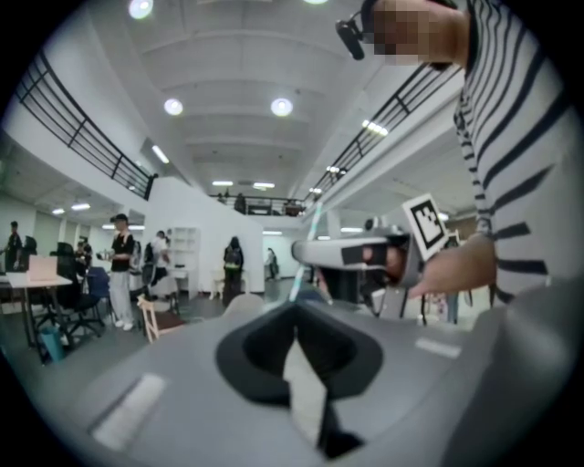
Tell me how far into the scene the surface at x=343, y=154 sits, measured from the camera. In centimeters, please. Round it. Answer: 305 centimeters
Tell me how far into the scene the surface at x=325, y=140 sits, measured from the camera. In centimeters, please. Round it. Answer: 407 centimeters
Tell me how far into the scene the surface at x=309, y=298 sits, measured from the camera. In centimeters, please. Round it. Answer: 104 centimeters
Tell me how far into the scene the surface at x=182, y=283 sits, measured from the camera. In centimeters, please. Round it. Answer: 313 centimeters
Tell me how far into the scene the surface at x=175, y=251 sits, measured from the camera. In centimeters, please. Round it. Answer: 311 centimeters
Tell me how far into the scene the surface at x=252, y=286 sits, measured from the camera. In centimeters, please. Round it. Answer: 364 centimeters
